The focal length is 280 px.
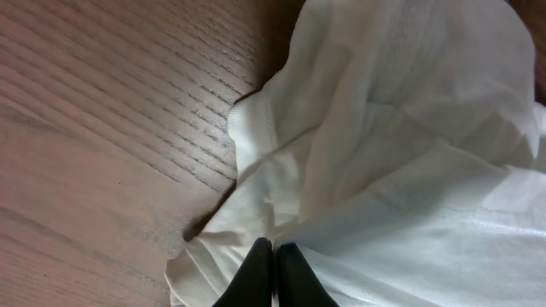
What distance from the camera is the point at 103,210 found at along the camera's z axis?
148mm

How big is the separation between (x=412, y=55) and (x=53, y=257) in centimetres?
21.9

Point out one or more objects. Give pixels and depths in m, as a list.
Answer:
- white cloth (409, 171): 0.127 m

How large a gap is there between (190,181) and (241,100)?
1.95 inches

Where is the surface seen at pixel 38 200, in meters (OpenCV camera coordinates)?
(-0.128, 0.025, 0.147)

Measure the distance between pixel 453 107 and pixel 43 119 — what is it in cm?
18.2

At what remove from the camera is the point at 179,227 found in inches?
5.95

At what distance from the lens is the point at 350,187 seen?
0.438ft

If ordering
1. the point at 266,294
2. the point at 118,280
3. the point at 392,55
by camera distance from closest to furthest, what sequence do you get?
1. the point at 266,294
2. the point at 392,55
3. the point at 118,280

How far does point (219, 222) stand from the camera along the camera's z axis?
0.135m

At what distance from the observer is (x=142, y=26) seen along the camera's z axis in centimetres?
11.0

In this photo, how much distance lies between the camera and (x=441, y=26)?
0.331 ft

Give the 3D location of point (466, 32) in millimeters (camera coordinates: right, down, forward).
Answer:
(70, -45, 101)

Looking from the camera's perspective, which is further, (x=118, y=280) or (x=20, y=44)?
(x=118, y=280)

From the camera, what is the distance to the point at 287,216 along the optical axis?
0.142 m

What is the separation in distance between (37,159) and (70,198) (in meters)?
0.025

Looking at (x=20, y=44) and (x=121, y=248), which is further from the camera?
(x=121, y=248)

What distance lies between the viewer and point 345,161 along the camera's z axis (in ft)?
0.416
